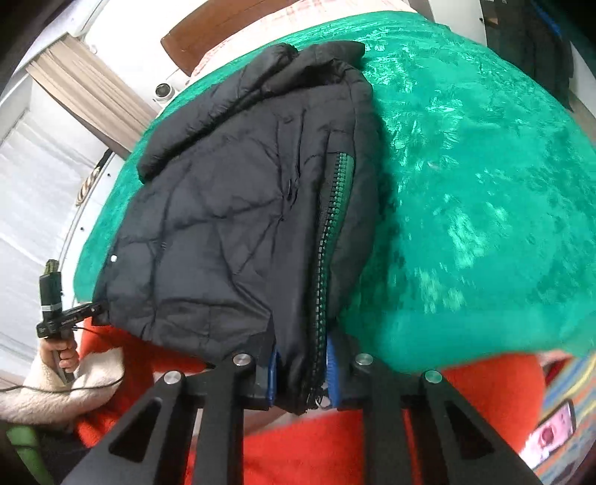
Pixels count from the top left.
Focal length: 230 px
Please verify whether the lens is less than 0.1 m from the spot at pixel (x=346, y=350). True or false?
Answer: True
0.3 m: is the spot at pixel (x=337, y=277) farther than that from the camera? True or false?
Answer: False
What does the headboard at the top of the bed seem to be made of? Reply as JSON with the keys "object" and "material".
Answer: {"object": "headboard", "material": "wood"}
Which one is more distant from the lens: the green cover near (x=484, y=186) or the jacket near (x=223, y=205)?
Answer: jacket
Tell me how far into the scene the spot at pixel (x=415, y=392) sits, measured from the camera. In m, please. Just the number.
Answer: 0.061
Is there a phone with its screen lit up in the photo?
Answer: Yes, a phone with a lit screen is at the lower right.
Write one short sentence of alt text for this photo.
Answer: A black padded jacket lies on a bed with a shiny green cover, with a gripper's dark jaws at its lower edge.
